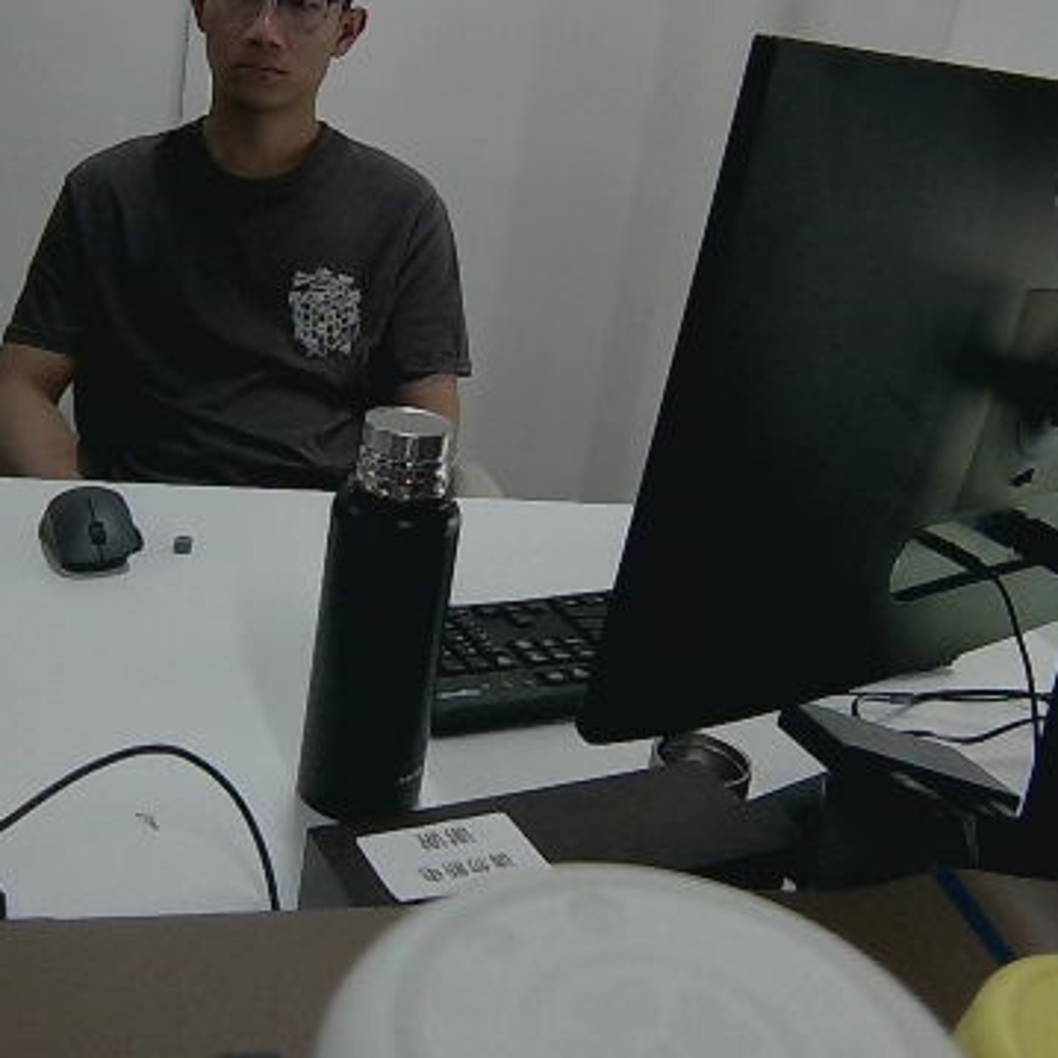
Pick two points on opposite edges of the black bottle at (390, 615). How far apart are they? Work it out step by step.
Physical size ≈ 6.6 cm
Edge pixels: (318, 606), (441, 622)
Size in pixels = √((441 - 318)² + (622 - 606)²) = 124 px
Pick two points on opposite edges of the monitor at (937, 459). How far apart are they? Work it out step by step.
Physical size ≈ 31.6 cm
Edge pixels: (880, 680), (1036, 78)
Size in pixels = √((1036 - 880)² + (680 - 78)²) = 622 px
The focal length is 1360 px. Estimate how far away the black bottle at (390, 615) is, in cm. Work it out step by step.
Depth = focal length × physical size / size in pixels = 1360 × 6.6 / 124 = 72.4 cm
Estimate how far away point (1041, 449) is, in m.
0.724
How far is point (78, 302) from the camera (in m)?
1.534
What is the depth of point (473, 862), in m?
0.623
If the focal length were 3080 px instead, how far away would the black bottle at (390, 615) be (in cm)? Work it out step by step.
Depth = focal length × physical size / size in pixels = 3080 × 6.6 / 124 = 163.9 cm
